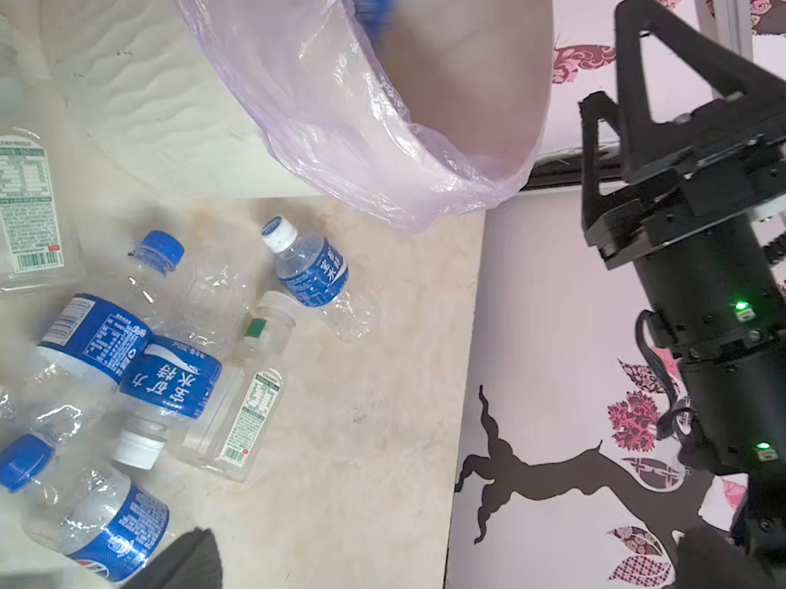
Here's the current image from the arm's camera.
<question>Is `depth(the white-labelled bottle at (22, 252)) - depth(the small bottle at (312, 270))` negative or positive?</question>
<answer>negative</answer>
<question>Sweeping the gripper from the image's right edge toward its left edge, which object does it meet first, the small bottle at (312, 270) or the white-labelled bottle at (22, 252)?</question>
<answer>the small bottle</answer>
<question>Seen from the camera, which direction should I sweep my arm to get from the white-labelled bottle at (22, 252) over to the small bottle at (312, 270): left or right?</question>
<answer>right</answer>
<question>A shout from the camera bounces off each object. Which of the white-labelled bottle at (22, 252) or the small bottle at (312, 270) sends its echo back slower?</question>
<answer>the small bottle</answer>
